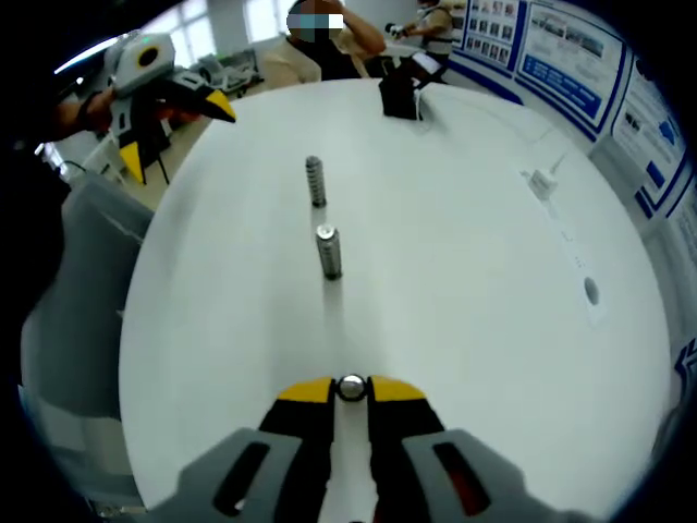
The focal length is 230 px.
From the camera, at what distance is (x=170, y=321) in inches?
6.61

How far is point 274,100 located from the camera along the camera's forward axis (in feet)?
1.352

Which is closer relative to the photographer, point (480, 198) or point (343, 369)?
point (343, 369)

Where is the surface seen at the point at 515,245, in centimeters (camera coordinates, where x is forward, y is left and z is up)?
(20.5, -18.0, 2.7)

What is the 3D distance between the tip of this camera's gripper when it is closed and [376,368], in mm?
33

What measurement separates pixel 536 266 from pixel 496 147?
249 millimetres

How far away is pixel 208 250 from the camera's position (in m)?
0.206

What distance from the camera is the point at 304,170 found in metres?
0.260

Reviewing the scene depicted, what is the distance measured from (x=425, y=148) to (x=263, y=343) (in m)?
0.316

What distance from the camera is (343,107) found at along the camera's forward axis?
364 millimetres

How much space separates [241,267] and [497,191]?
1.040 ft

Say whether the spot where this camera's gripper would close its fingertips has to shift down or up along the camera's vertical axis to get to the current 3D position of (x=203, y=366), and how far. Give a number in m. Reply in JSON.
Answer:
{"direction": "down", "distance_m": 0.020}

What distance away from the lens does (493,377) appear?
145 mm

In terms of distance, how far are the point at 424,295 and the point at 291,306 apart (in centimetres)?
10.8

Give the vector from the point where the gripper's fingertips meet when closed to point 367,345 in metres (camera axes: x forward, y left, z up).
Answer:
(0.037, -0.007, 0.005)

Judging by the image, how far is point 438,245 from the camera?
20.5 cm

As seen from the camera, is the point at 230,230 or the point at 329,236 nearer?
the point at 329,236

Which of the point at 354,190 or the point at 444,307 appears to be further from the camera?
the point at 354,190

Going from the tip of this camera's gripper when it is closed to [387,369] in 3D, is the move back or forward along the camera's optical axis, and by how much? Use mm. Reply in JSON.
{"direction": "forward", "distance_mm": 28}

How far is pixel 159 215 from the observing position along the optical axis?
24.0 centimetres

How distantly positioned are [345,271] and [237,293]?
9.8 centimetres

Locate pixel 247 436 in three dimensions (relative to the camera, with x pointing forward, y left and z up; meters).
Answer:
(0.050, 0.032, -0.050)

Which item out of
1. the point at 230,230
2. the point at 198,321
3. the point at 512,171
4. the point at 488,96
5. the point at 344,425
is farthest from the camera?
the point at 488,96

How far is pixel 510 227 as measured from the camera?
0.217 metres

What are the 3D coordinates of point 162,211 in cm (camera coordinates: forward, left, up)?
(24.2, 27.8, 8.5)

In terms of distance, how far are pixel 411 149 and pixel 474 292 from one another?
21.6cm

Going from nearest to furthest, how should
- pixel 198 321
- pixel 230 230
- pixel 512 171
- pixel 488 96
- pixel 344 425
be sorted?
1. pixel 344 425
2. pixel 198 321
3. pixel 230 230
4. pixel 512 171
5. pixel 488 96
